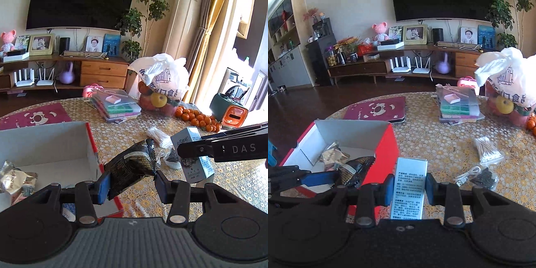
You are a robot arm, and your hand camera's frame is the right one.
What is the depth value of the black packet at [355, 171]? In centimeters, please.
Looks like 17.6 cm.
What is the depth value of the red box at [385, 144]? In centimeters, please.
Looks like 33.8 cm.
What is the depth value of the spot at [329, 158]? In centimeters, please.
Looks like 41.0 cm.
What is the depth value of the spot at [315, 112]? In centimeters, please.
Looks like 185.9 cm.
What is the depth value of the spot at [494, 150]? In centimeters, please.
Looks like 36.2 cm.
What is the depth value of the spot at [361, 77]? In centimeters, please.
Looks like 240.9 cm.
